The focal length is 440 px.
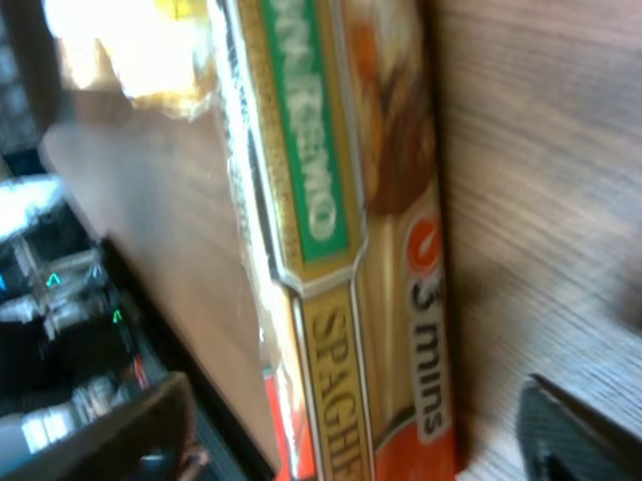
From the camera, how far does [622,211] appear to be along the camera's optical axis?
0.092 m

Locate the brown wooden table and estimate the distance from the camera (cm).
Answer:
[625, 161], 8.9 cm

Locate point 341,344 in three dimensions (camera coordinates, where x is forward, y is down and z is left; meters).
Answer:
(0.117, 0.028, -0.006)

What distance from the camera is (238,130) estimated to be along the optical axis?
105 millimetres

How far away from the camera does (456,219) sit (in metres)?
0.130

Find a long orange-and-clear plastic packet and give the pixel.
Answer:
[329, 267]

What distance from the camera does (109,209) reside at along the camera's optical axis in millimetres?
504

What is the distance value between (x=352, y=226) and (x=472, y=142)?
0.138 ft

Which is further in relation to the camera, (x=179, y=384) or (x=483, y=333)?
(x=483, y=333)

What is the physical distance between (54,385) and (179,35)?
373 mm

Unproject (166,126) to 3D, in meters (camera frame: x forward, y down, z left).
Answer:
(0.296, -0.076, 0.102)

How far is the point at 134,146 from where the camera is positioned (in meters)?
0.364

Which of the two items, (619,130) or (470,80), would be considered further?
(470,80)

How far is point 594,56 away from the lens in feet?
0.291

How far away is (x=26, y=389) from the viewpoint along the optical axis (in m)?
0.389

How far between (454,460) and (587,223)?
0.321 ft

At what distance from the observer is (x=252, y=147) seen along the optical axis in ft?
0.340

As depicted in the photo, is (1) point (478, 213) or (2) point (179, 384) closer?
(2) point (179, 384)
